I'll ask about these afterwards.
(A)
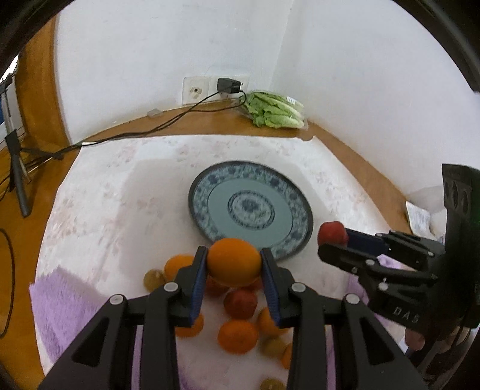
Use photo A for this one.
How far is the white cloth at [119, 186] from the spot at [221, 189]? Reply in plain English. The direct distance between the white cloth at [119, 186] and the spot at [221, 189] works out to 157 mm.
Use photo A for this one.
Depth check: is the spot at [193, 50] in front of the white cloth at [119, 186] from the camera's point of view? no
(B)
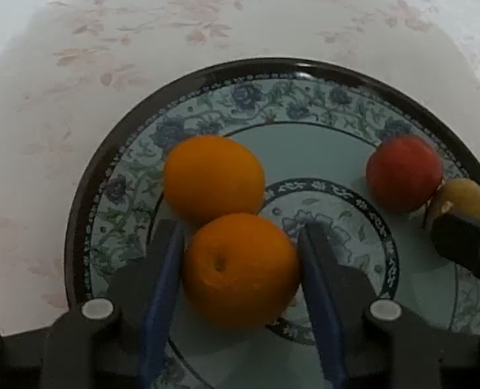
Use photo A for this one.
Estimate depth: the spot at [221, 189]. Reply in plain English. In camera coordinates, the spot at [221, 189] has a depth of 267 mm.
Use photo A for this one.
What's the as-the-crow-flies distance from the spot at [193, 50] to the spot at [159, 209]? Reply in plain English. The actual distance between the spot at [193, 50] and the spot at [159, 209] is close to 445 mm.
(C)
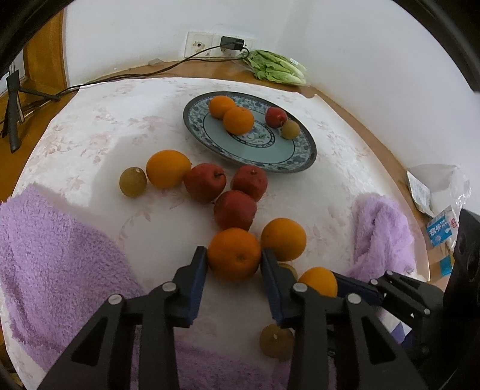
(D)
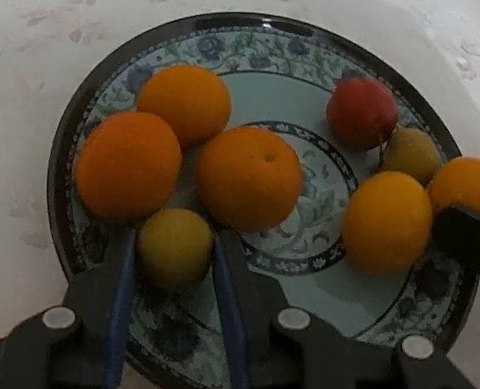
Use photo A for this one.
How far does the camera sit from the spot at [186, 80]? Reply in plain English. The z-distance from the camera to the spot at [186, 80] is 418 mm.
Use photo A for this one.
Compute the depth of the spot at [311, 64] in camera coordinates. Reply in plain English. From where the picture was taken, the spot at [311, 64] is about 490 mm away.
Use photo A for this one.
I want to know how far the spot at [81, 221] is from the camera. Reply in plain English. The photo places the spot at [81, 221] at a depth of 187 mm.
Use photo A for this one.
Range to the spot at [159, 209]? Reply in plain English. The photo places the spot at [159, 209] at a depth of 228 mm.
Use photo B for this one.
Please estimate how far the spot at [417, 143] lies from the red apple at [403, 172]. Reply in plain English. The spot at [417, 143] and the red apple at [403, 172] are 14 mm apart.
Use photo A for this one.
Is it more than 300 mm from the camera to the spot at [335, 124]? yes
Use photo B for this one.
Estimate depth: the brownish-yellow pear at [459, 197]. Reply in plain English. From where the picture was taken, the brownish-yellow pear at [459, 197] is about 140 mm away.
